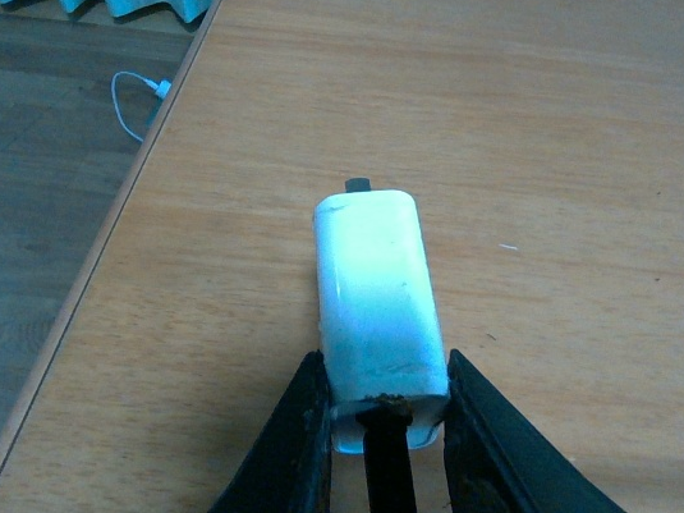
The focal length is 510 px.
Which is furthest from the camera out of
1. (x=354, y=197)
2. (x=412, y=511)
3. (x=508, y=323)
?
(x=508, y=323)

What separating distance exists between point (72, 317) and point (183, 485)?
60 millimetres

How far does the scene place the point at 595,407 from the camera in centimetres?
13.9

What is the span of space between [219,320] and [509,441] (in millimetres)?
96

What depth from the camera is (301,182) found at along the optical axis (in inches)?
7.43

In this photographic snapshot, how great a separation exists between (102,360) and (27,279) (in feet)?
2.426

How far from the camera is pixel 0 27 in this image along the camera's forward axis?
1.163 meters

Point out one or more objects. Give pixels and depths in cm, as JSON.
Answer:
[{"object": "charger", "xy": [379, 293], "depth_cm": 9.5}]

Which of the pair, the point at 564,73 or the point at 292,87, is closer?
the point at 292,87

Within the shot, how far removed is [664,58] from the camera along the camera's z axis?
0.294 meters

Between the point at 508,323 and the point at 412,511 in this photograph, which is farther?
the point at 508,323

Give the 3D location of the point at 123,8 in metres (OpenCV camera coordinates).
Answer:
(-0.504, -0.571, 1.173)

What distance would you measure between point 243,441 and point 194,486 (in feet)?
0.049

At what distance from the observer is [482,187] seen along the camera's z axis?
0.198 metres

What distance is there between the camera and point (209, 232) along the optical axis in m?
0.168

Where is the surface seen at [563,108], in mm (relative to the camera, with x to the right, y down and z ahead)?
(104, -70, 245)

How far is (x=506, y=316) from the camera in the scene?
0.510 feet

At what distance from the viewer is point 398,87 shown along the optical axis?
0.789 feet
